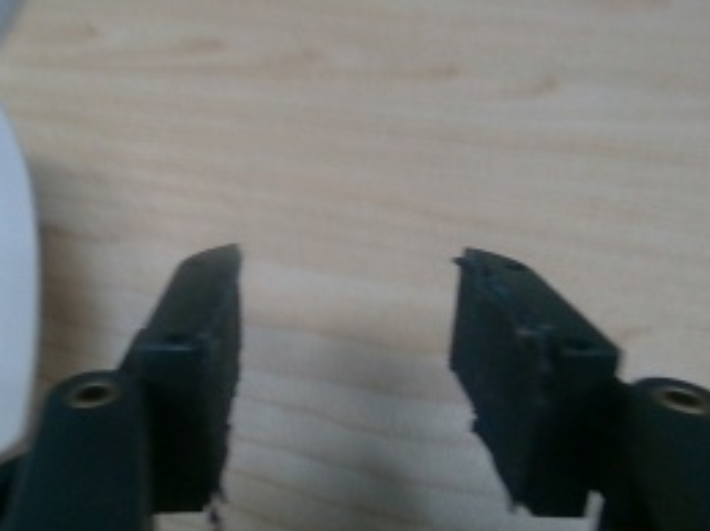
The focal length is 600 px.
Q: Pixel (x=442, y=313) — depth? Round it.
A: 15 cm
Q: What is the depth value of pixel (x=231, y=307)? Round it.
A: 9 cm
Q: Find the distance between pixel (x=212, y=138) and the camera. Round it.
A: 19 cm
